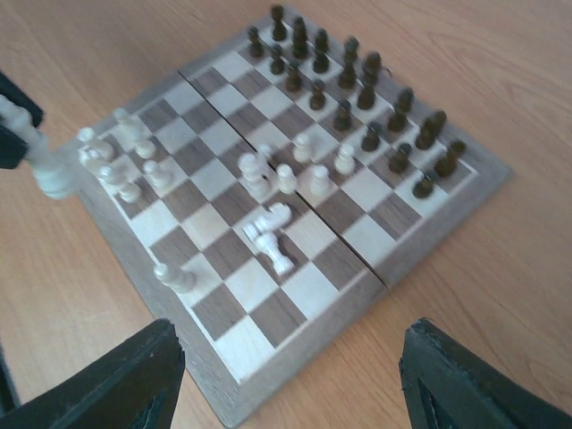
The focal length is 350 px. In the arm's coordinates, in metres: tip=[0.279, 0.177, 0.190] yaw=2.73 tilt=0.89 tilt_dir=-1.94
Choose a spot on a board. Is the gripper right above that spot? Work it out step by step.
Board: at (251, 323)
Spot straight below the gripper: (302, 362)
Offset right in the image ≈ -0.036 m
Offset up in the image ≈ 0.025 m
Image right, in the arm's axes = (cos(yaw), sin(yaw)) = (cos(2.73), sin(2.73)) = (-0.916, 0.400)
Image up, in the arm's axes = (-sin(yaw), cos(yaw)) = (-0.400, -0.916)
Move = offset right × image right + offset up × image up = -0.036 × (-0.916, 0.400) + 0.025 × (-0.400, -0.916) = (0.023, -0.037) m
New position = tip + move = (0.279, 0.177) + (0.023, -0.037) = (0.302, 0.140) m
Distance to move = √(0.023² + (-0.037)²) = 0.044 m
Lined up (within 0.02 m)? 0.044 ≥ 0.02, so no
